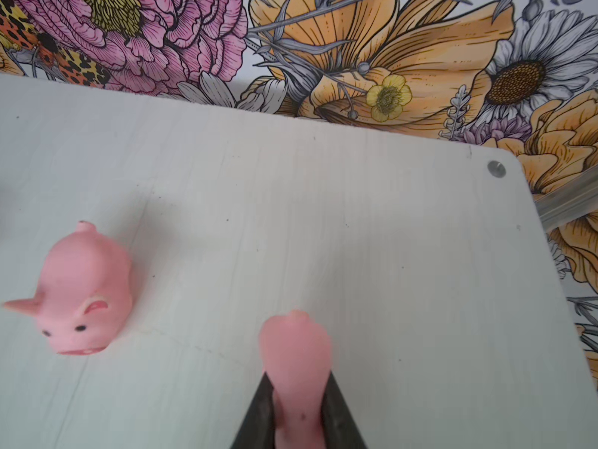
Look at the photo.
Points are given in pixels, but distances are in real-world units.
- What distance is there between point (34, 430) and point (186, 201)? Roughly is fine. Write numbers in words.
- eleven centimetres
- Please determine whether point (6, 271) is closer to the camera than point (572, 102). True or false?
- true
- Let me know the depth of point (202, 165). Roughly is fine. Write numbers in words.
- sixteen centimetres
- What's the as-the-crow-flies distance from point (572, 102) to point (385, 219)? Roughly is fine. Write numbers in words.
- thirty-six centimetres
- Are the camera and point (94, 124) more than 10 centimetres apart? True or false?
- true
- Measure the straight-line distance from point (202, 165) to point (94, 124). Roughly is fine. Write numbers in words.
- eight centimetres
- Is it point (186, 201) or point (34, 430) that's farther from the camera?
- point (186, 201)
